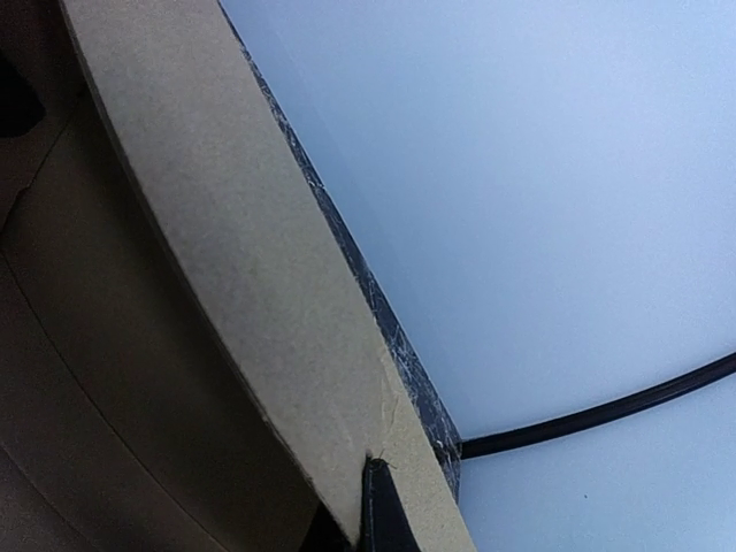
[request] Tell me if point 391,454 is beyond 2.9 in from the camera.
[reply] yes
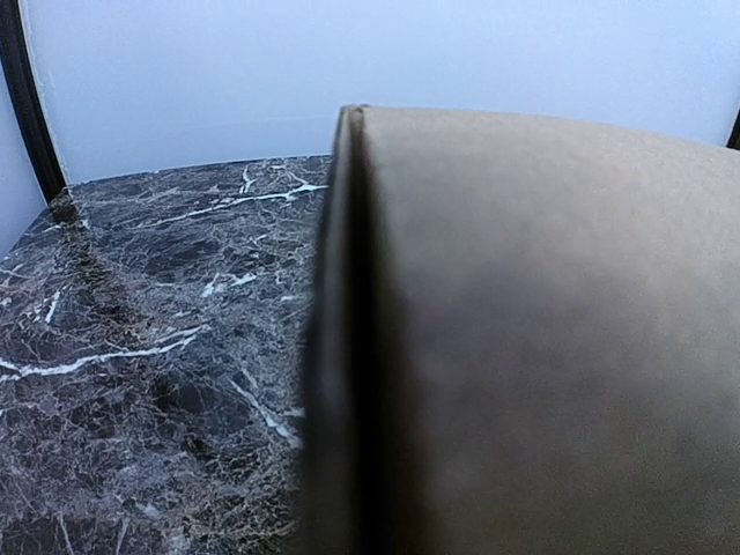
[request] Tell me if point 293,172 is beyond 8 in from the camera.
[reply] yes
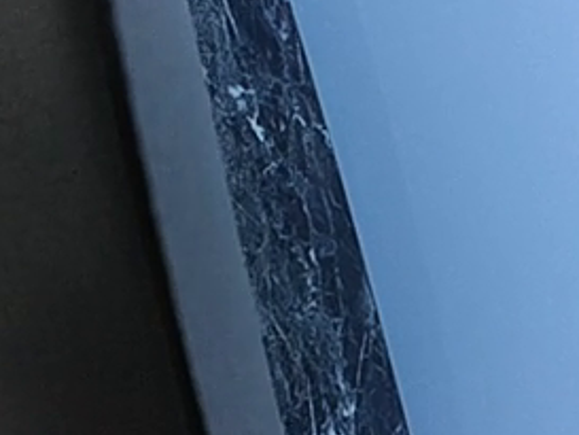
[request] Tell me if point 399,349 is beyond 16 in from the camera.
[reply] yes
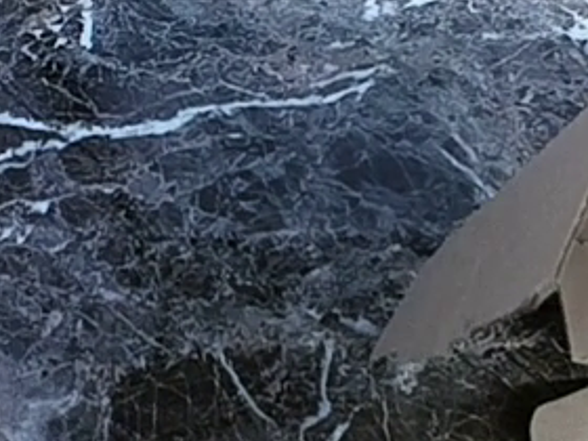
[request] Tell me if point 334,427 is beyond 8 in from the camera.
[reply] yes
